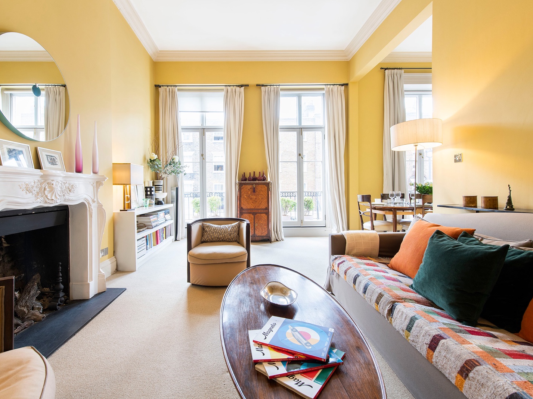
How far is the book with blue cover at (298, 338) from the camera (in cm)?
108.4
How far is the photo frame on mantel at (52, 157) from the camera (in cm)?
226.6
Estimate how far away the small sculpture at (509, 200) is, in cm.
200.4
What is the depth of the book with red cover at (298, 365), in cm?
93.4
